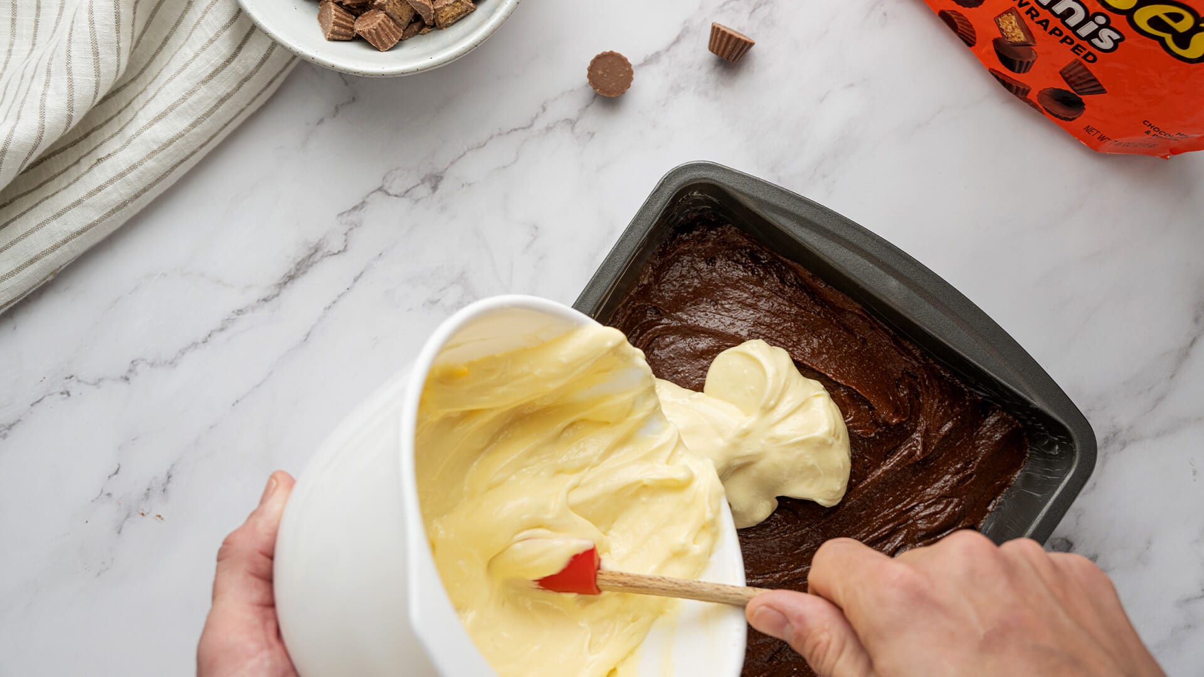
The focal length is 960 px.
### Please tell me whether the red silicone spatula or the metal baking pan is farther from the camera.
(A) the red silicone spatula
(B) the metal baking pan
B

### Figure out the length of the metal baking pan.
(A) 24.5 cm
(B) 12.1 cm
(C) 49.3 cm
A

